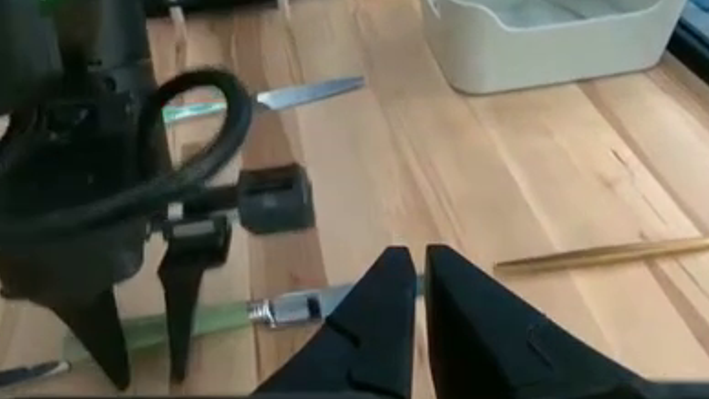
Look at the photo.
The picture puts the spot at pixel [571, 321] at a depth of 31.4 centimetres.
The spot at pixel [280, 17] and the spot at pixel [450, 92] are 20.8 centimetres apart.
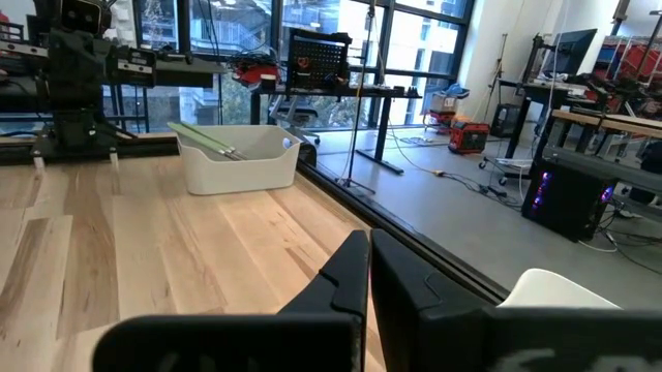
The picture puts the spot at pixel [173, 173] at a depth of 60.7 centimetres.
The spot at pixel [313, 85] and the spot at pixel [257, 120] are 66.0 centimetres apart.
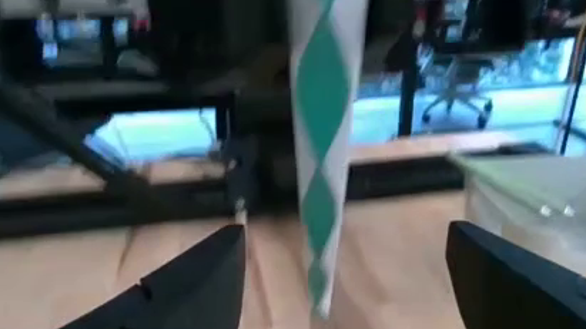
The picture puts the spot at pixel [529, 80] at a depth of 372.8 centimetres.
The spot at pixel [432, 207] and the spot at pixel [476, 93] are 350.5 centimetres apart.
